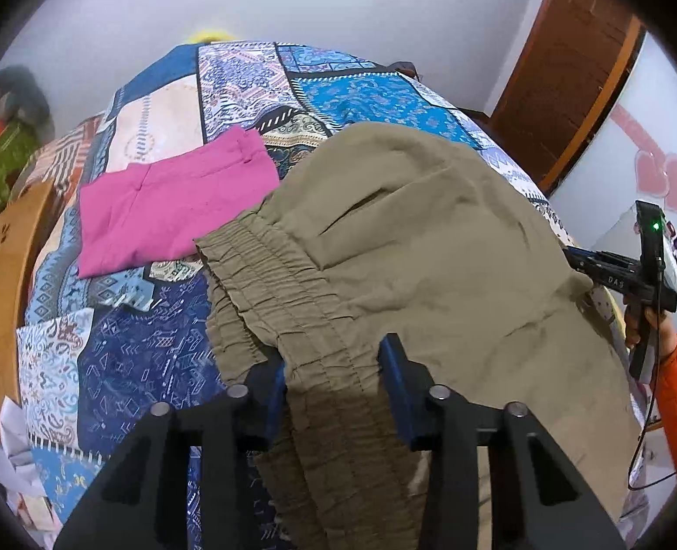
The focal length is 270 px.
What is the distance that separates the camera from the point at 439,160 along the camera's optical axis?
0.17 metres

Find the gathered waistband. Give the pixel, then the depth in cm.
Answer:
[268, 276], 13.8 cm

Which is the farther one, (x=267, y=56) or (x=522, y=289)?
(x=267, y=56)

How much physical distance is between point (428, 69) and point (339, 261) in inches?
72.01

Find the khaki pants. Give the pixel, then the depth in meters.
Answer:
(425,263), 0.146 meters

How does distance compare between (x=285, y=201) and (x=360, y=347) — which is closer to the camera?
(x=360, y=347)

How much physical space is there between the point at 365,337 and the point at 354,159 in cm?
12.9

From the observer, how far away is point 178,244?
23.2 centimetres

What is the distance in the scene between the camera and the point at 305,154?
264 mm

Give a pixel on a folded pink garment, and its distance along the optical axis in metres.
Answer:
(172, 211), 0.245 metres

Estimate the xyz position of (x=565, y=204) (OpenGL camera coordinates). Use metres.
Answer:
(1.152, 0.355, -0.963)

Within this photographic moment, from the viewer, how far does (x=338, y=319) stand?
0.392ft

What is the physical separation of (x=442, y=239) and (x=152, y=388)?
223mm

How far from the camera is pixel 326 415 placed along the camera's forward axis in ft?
0.31

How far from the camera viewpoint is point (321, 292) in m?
0.13

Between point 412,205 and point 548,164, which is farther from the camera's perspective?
point 548,164

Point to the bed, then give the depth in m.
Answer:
(133, 342), 0.164 m

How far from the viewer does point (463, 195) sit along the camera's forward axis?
173mm

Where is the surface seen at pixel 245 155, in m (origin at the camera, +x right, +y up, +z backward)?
(-0.108, 0.139, -0.276)

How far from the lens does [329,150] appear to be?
19.0 centimetres

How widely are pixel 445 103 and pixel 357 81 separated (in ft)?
0.56
